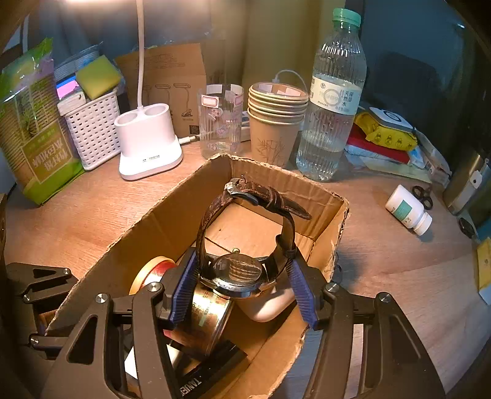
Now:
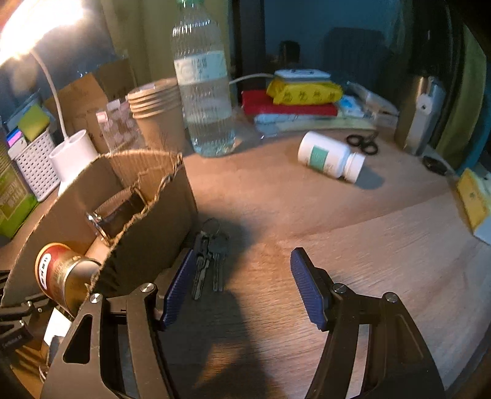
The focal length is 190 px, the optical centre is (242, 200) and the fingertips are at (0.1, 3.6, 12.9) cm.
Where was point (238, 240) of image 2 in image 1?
[348, 272]
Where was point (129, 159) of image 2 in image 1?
[268, 173]
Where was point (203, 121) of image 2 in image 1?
[319, 144]
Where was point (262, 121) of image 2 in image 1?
[350, 151]
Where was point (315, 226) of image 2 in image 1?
[394, 267]
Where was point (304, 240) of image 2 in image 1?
[387, 277]
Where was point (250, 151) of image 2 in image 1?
[345, 182]
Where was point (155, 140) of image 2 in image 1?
[269, 149]
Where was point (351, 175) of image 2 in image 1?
[419, 230]
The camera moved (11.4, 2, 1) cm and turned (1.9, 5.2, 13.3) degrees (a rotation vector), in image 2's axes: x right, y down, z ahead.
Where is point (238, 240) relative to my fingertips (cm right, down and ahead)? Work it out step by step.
Same point in image 1: (348, 272)
Lens distortion: too large to triangulate
Depth by eye ≈ 16.5 cm
Right of the camera = (x - centre x) × depth / focal length = (238 - 242) × 16.5 / 190 = -0.3 cm
Down from the camera = (y - centre y) × depth / focal length = (240 - 200) × 16.5 / 190 = 3.5 cm
Offset = (right, down, depth) - fingertips = (-0.3, 3.5, 16.5) - (0.1, 3.6, 12.9) = (-0.4, -0.1, 3.6) cm
Between the fingers? no
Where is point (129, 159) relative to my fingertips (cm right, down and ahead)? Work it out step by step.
Same point in image 1: (268, 173)
Lens distortion: too large to triangulate
Depth by eye ≈ 16.2 cm
Right of the camera ≈ -11.4 cm
Down from the camera ≈ -4.2 cm
Offset = (right, down, depth) - fingertips = (-11.4, -4.2, 16.2) - (0.1, 3.6, 12.9) = (-11.5, -7.8, 3.3) cm
Between the fingers? no
